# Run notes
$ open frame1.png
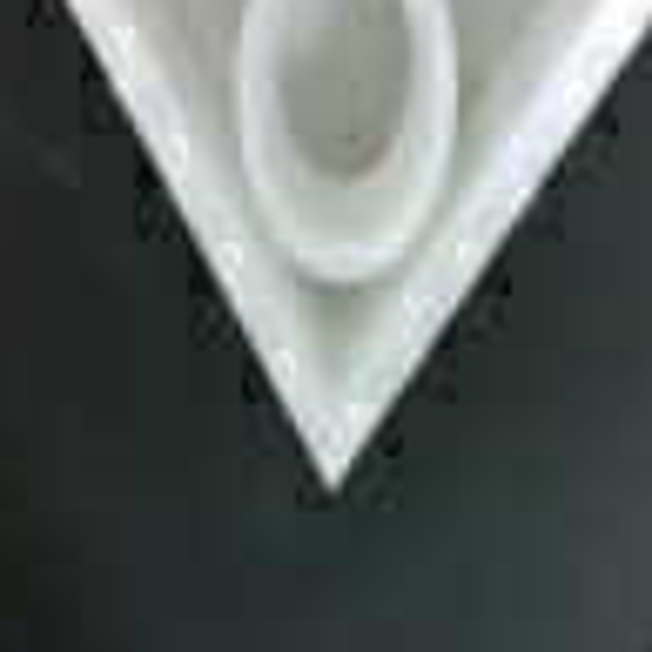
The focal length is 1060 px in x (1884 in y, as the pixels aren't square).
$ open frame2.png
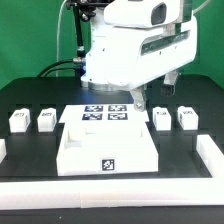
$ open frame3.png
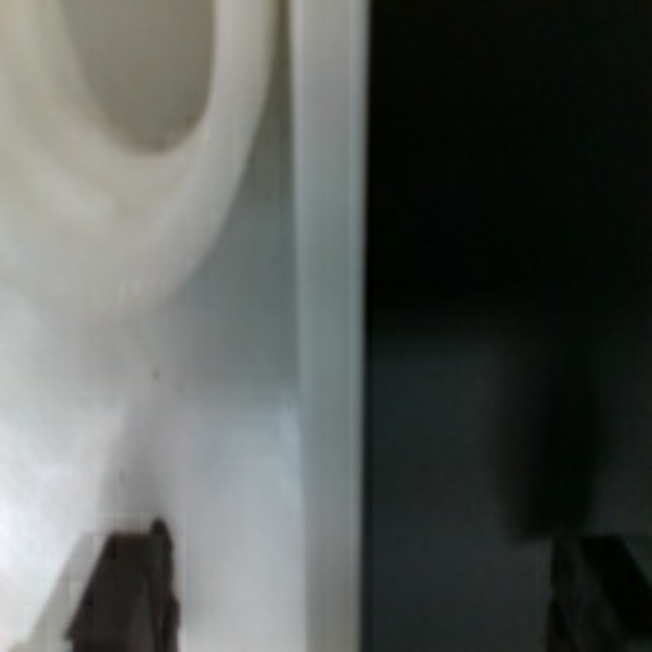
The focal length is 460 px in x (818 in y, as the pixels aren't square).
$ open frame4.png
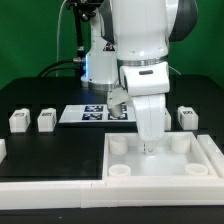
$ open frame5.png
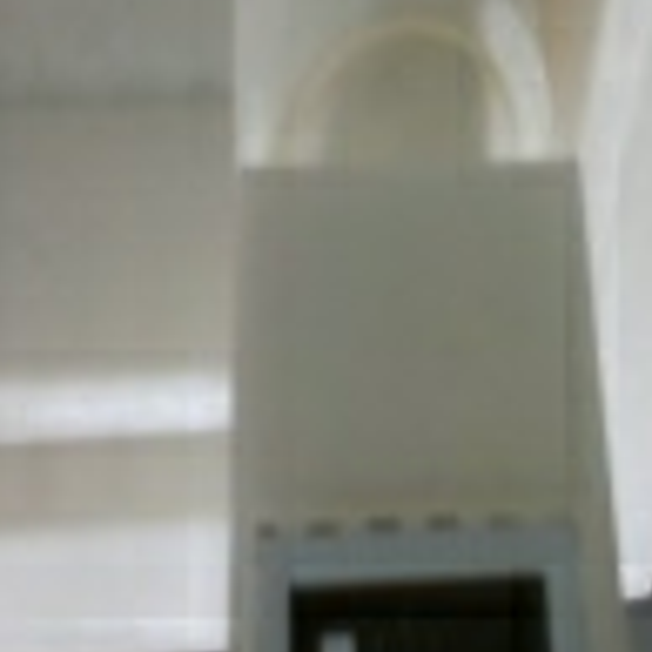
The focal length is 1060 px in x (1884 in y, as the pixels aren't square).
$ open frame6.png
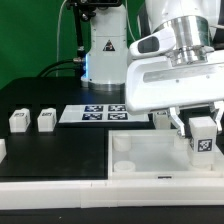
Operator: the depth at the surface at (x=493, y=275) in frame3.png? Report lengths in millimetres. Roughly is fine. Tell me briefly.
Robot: Estimated at 89 millimeters.
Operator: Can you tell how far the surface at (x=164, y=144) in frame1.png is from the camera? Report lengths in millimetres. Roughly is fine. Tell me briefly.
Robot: Looks like 149 millimeters.
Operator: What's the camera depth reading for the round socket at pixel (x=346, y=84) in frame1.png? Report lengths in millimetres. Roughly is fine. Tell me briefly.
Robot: I'd estimate 182 millimeters.
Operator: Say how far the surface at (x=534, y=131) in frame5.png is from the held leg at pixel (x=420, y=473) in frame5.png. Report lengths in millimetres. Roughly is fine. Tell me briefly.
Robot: About 38 millimeters.
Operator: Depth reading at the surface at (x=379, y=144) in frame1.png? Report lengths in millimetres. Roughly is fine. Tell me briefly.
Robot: Looks like 184 millimeters.
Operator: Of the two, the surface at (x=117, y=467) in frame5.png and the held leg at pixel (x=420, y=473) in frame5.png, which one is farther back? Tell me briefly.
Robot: The surface at (x=117, y=467) in frame5.png, by depth.
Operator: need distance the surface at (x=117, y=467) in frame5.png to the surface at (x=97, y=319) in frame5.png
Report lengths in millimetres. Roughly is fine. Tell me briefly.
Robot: I get 13 millimeters.
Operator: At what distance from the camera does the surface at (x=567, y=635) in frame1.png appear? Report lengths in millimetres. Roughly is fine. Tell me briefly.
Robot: Approximately 201 millimeters.
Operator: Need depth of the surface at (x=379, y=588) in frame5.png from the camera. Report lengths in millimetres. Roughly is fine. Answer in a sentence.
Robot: The camera is 77 millimeters from the surface at (x=379, y=588) in frame5.png.
